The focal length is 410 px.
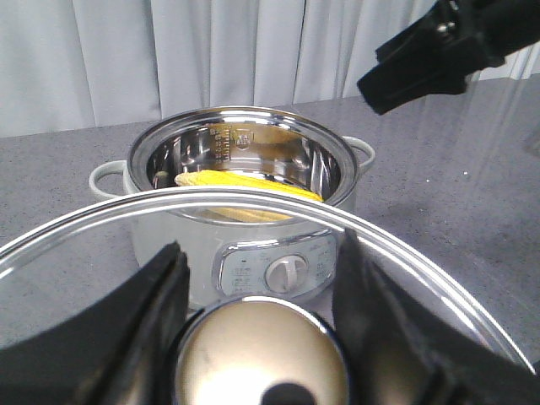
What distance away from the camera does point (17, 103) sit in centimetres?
67.2

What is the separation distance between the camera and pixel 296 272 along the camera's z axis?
1.185 feet

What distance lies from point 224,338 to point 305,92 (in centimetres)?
83.7

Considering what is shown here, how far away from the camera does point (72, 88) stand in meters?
0.690

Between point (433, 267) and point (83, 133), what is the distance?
0.688 meters

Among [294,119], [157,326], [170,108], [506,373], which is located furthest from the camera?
[170,108]

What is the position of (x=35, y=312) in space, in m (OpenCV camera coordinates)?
(-0.231, 0.127, 0.411)

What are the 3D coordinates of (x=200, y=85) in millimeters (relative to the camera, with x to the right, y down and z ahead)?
(-133, -185, 782)

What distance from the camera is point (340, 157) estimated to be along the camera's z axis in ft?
1.467

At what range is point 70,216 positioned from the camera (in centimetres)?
16.2

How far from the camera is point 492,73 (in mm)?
1116

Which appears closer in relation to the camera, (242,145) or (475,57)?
(475,57)

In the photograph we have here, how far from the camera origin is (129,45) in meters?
0.688

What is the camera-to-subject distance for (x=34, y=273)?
1.484 feet

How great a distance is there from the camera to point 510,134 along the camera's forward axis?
32.80 inches

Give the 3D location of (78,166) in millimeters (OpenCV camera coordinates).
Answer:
(-292, -26, 634)

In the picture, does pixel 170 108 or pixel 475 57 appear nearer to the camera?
pixel 475 57

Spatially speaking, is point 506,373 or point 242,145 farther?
point 242,145

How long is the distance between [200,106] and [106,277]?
0.435 metres

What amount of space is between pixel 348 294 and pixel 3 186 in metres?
0.610

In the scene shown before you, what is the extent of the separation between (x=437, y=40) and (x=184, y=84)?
577 millimetres

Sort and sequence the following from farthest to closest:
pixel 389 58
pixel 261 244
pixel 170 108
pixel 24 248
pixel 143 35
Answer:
1. pixel 170 108
2. pixel 143 35
3. pixel 261 244
4. pixel 389 58
5. pixel 24 248

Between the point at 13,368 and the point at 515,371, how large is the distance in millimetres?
78
